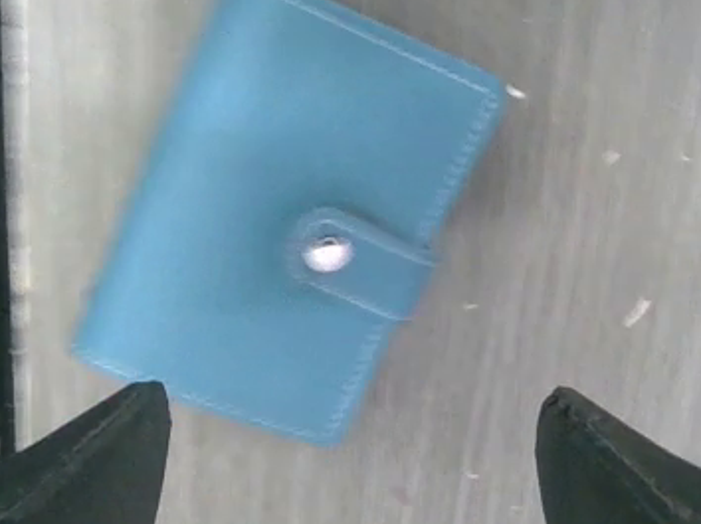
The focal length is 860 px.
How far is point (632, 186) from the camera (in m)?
0.240
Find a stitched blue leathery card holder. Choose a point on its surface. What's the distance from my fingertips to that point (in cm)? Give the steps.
Where the fingertips would meet: at (344, 399), depth ≈ 14.9 cm
Stitched blue leathery card holder: at (327, 125), depth ≈ 19.8 cm
Forward = object depth - fingertip depth = 19.8 - 14.9 = 4.9 cm
Right of the fingertips ≈ -0.5 cm
Down from the fingertips ≈ -5.7 cm
Straight-line distance = √(forward² + right² + down²) = √(4.9² + (-0.5)² + (-5.7)²) = 7.5 cm
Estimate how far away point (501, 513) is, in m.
0.272
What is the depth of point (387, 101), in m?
0.198
